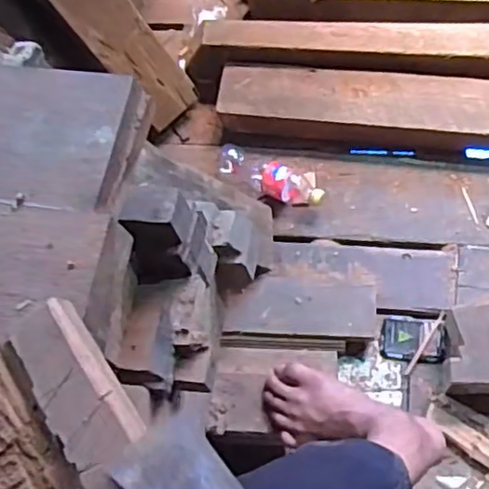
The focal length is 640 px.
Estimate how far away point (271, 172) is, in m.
1.130
